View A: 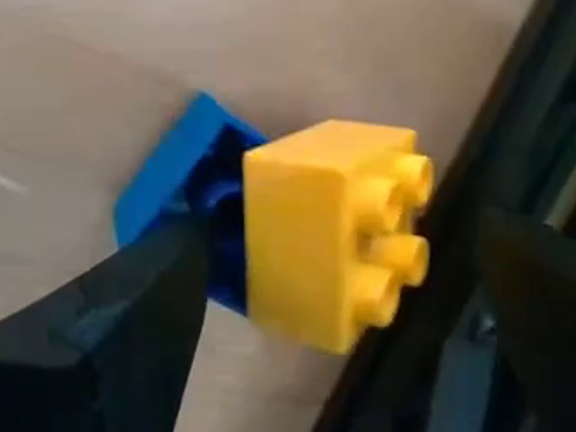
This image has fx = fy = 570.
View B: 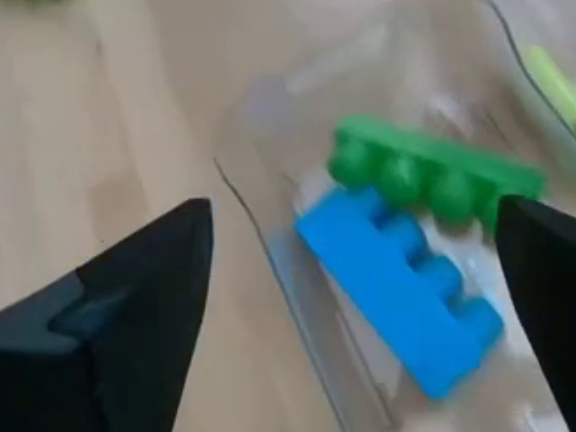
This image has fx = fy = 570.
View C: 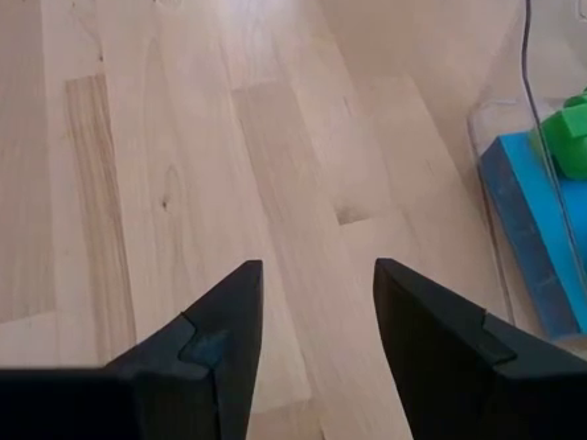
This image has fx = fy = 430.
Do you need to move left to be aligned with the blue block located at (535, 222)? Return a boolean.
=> false
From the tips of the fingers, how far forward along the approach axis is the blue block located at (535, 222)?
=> approximately 0.138 m
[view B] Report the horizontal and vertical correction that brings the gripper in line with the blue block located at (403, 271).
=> right: 0.047 m, then down: 0.133 m
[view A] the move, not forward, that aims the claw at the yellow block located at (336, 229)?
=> left: 0.005 m, then up: 0.012 m
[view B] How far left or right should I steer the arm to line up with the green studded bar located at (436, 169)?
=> right: 0.068 m
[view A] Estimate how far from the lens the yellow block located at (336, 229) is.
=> approximately 0.088 m
